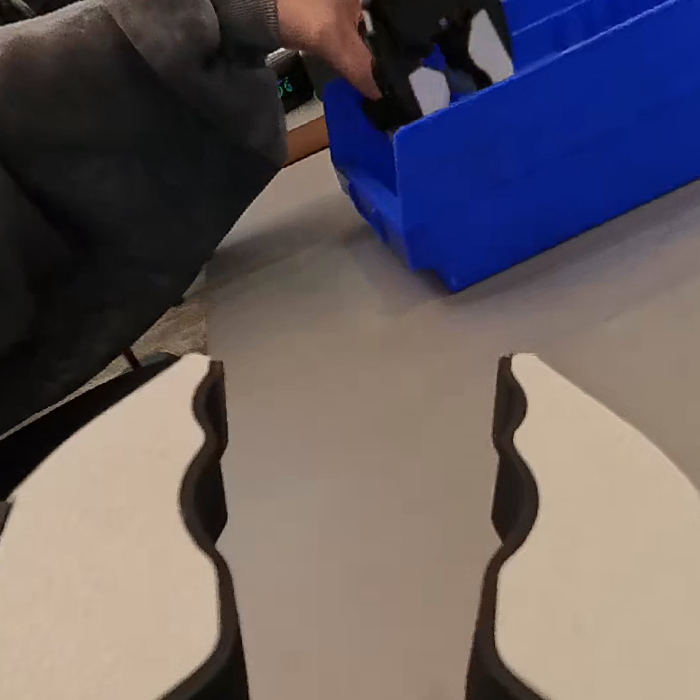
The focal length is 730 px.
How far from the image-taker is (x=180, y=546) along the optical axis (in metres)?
0.083

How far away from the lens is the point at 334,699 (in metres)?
0.228

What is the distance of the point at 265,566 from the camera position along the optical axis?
0.295 metres

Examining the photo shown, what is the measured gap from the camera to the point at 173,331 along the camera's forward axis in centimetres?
59.2

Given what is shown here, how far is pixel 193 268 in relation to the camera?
55.6 centimetres
